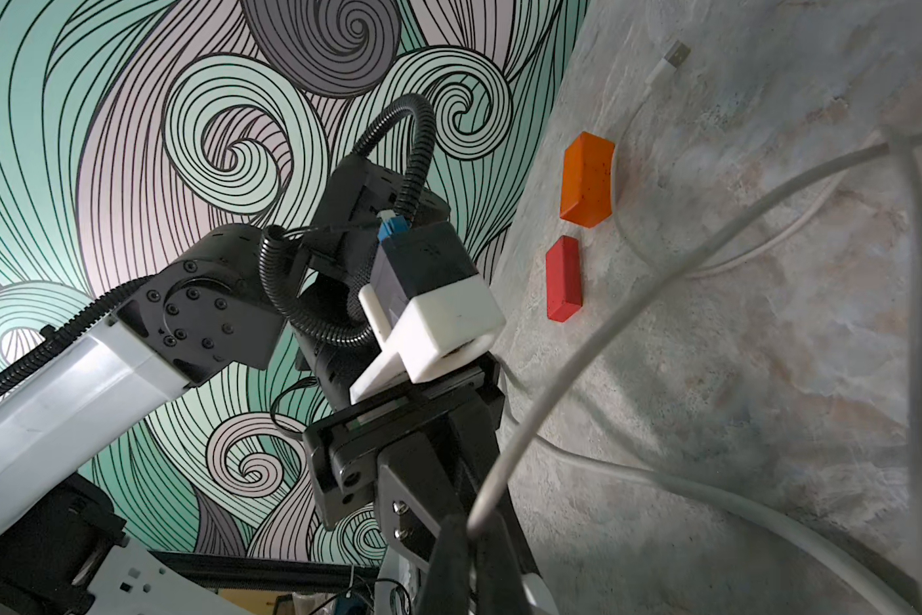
Prompt: Can you estimate how wide the orange block located at (587, 157) actually is? A rough figure will do.
Response: 3 centimetres

Prompt: How far away from the viewer does the orange block located at (587, 157) sit? A rough figure will do.
Response: 33 centimetres

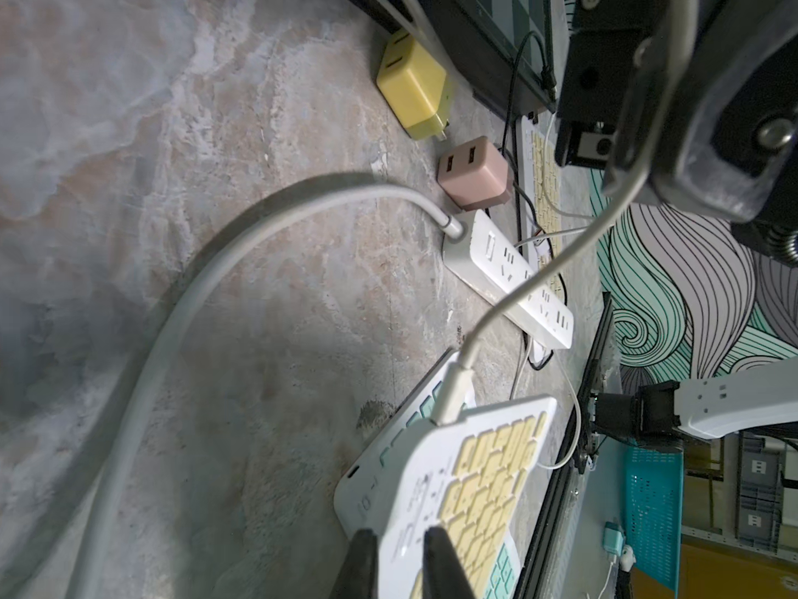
Prompt: Can you estimate how wide the yellow charger located at (411, 78) actually is? A rough figure will do.
Response: 4 centimetres

Prompt: How far away from the viewer does the yellow charger located at (411, 78) sit? A rough figure will do.
Response: 21 centimetres

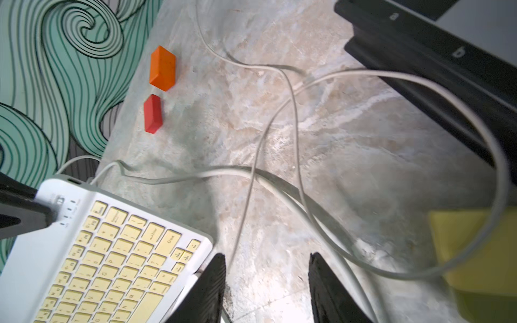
Prompt: How far away from the viewer does the yellow wireless keyboard located at (106, 267) sit? A rough figure will do.
Response: 18 centimetres

